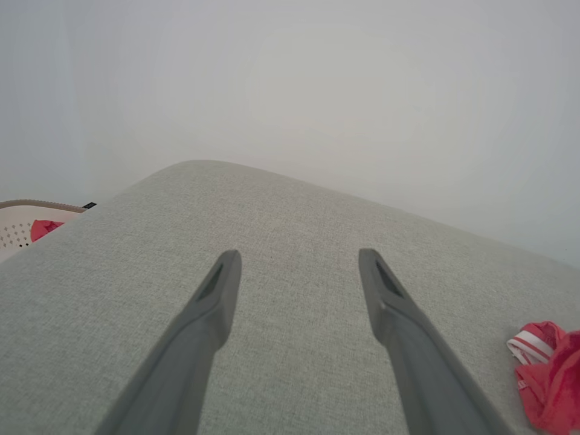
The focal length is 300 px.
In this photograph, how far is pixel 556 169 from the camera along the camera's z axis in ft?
1.516

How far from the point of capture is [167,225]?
0.987 ft

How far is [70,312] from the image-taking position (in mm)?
213

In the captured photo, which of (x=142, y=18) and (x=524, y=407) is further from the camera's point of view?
(x=142, y=18)

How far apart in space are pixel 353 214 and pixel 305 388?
212mm

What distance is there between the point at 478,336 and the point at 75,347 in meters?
0.295

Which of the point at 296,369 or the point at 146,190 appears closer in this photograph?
the point at 296,369

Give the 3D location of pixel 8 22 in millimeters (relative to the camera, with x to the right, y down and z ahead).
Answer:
(-495, -341, 498)

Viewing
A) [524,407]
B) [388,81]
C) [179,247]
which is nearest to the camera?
[524,407]

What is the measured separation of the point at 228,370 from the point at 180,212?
0.182 metres

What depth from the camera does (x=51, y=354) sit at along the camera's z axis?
190 millimetres

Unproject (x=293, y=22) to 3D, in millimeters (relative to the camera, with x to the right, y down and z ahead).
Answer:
(5, -297, 437)

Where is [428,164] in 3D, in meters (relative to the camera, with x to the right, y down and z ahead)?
(0.240, -0.092, 0.499)

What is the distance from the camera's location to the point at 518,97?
1.396 feet

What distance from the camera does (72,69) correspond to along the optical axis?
1.838 feet

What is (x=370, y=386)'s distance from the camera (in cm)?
19.8

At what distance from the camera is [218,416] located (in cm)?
17.6

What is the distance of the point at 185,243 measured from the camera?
0.282 meters

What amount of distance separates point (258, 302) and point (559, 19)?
1.737ft

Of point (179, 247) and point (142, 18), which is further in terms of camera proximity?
point (142, 18)

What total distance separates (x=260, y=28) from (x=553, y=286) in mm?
516

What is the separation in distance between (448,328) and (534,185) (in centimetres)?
40.8

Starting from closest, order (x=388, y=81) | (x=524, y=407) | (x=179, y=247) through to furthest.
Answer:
(x=524, y=407) < (x=179, y=247) < (x=388, y=81)
